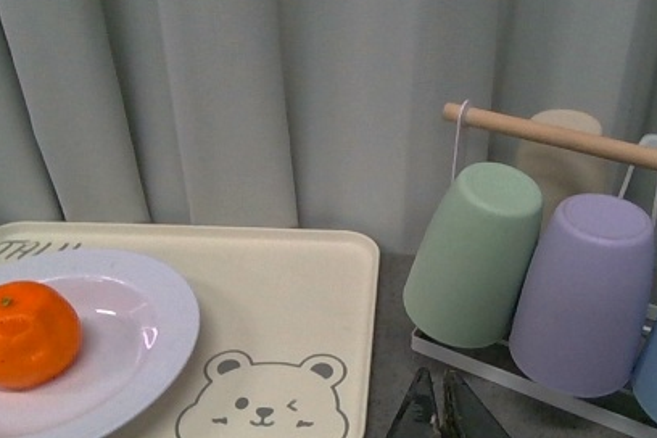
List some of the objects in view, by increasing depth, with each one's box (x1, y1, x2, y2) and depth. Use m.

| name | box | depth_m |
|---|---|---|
| purple cup | [509, 193, 654, 398] | 0.358 |
| green cup | [404, 163, 543, 348] | 0.398 |
| beige cup | [514, 110, 609, 229] | 0.454 |

